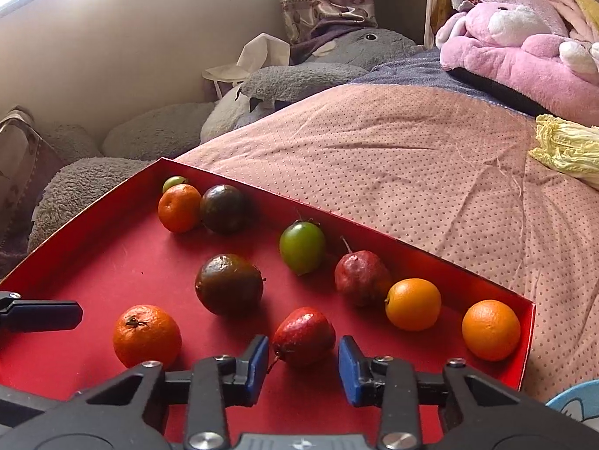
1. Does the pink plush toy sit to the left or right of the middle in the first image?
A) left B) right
B
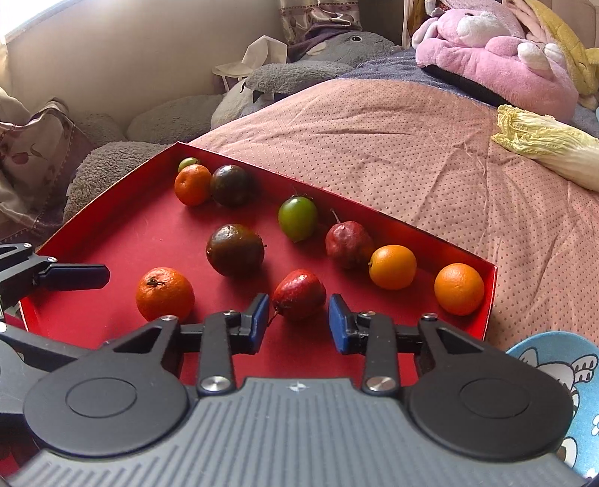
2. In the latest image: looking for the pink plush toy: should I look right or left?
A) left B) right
B
